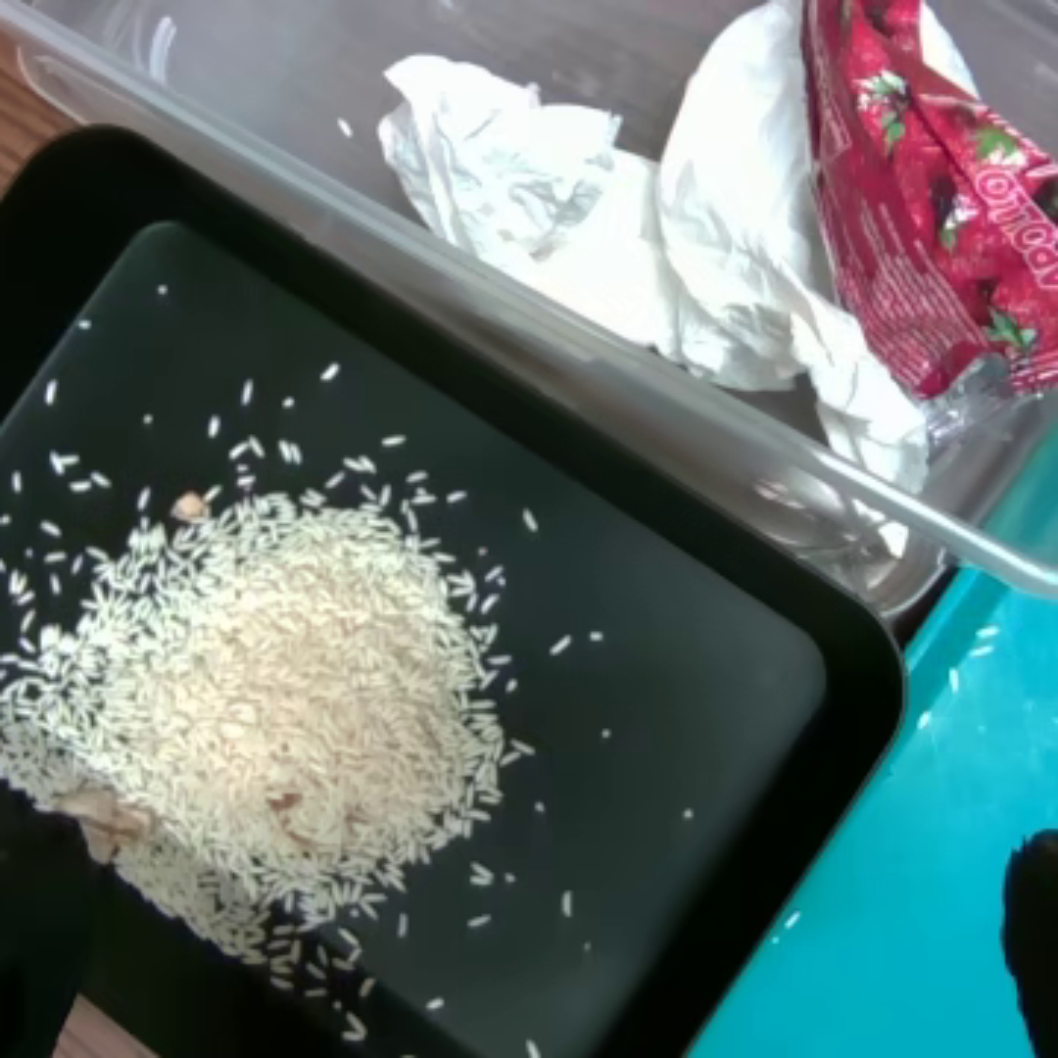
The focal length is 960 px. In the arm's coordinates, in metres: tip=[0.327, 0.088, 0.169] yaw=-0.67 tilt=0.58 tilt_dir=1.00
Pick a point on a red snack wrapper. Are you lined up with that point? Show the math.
Red snack wrapper: at (985, 265)
Spot straight below the gripper: (594, 729)
Gap right in the picture ≈ 0.087 m
Gap up in the picture ≈ 0.106 m
Picture right, in the arm's axes = (cos(yaw), sin(yaw)) = (cos(-0.67), sin(-0.67)) = (0.784, -0.621)
Picture up, in the arm's axes = (-sin(yaw), cos(yaw)) = (0.621, 0.784)
Move = gap right · picture right + gap up · picture up = 0.087 · (0.784, -0.621) + 0.106 · (0.621, 0.784) = (0.134, 0.029) m
Goal = tip + move = (0.327, 0.088) + (0.134, 0.029) = (0.461, 0.117) m
Distance to move = √(0.134² + 0.029²) = 0.137 m
Lined up (within 0.02 m)? 0.137 ≥ 0.02, so no
